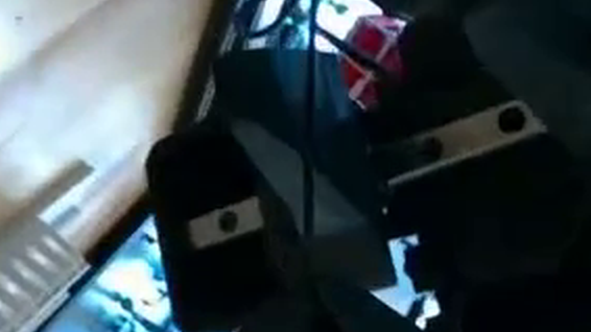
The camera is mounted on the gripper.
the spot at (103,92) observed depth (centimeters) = 42.5
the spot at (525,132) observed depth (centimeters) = 17.3
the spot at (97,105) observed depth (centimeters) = 43.0
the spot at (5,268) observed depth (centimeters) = 39.6
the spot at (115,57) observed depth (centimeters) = 40.8
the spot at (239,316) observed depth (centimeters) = 19.0
